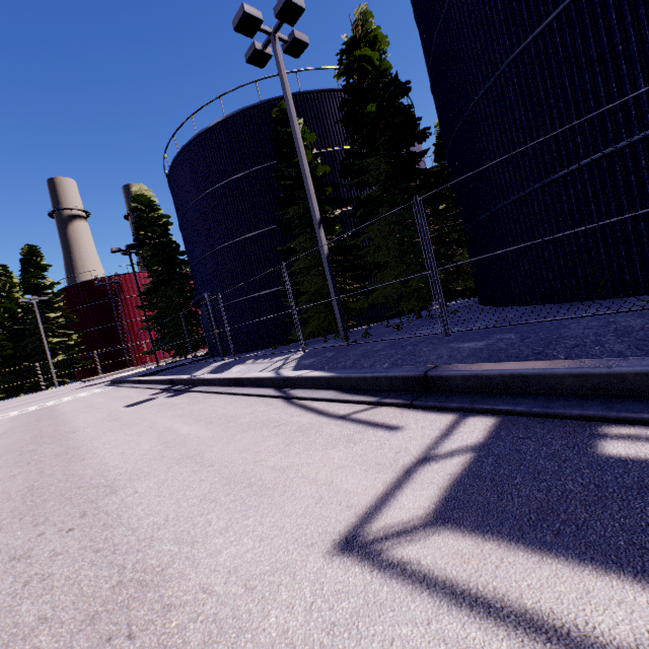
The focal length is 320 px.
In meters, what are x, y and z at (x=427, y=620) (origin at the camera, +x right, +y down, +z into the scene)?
(0.40, 1.15, 1.26)

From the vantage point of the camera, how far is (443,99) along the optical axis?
37.4ft

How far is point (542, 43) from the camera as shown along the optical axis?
23.3 ft

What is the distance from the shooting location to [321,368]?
26.0ft

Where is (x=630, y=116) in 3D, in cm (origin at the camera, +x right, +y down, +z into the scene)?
(571, -389, 606)

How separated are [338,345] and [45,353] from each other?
42.3 metres

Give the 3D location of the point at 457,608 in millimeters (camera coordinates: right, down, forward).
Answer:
(525, 1119, 1276)

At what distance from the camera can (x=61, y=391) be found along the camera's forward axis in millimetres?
26609

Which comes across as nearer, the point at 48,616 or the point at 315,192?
the point at 48,616

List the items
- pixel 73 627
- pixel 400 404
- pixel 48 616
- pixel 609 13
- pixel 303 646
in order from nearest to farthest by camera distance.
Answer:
pixel 303 646 → pixel 73 627 → pixel 48 616 → pixel 400 404 → pixel 609 13

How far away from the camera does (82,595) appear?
186cm

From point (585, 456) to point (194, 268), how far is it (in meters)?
21.7

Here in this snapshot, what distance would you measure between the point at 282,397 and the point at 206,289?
16.0 meters

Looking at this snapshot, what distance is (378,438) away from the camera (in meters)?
3.03

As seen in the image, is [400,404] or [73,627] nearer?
[73,627]

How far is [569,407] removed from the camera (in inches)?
102

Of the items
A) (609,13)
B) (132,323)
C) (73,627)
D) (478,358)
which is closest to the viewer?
(73,627)

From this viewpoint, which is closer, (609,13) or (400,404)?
(400,404)

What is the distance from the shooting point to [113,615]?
166cm

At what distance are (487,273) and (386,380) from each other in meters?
8.57

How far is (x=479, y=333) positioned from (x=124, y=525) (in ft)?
21.2

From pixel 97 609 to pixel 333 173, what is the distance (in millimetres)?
17589

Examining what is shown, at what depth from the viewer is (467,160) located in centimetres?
1052
